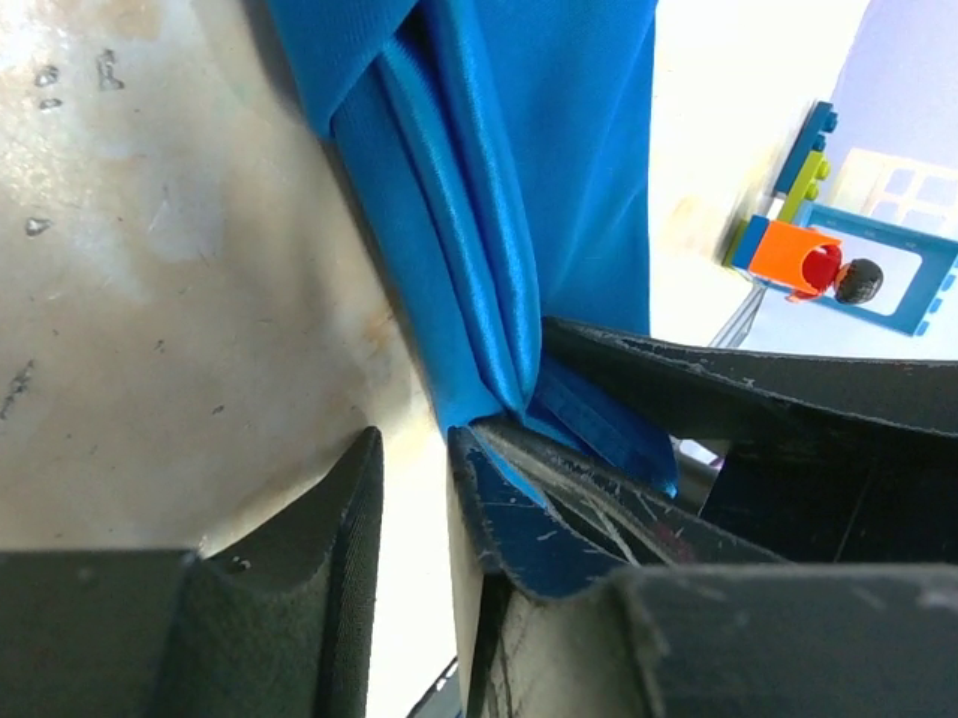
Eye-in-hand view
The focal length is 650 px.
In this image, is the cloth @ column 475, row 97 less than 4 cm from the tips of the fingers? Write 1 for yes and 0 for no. 0
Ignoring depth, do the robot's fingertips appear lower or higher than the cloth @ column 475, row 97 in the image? lower
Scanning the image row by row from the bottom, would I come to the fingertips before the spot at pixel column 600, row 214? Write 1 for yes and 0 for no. 1
